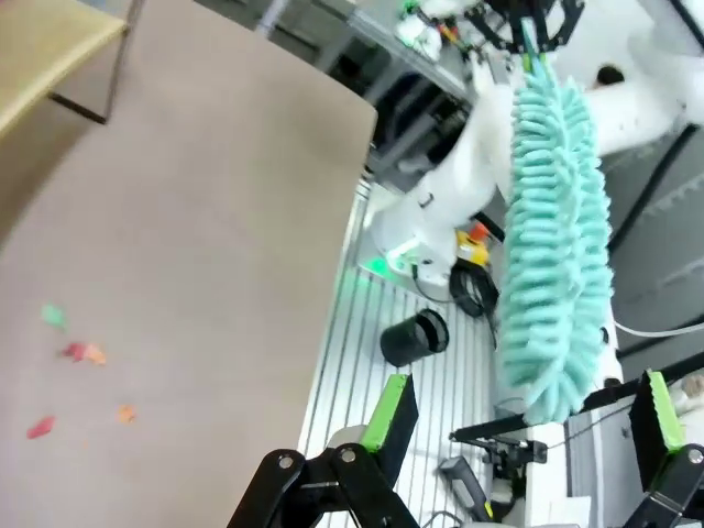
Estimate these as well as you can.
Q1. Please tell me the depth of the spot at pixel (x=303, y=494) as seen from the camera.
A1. 94 mm

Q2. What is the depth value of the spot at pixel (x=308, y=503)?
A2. 95 mm

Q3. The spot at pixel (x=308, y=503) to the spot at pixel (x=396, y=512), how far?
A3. 29 mm

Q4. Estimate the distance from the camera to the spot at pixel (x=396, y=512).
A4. 78 mm

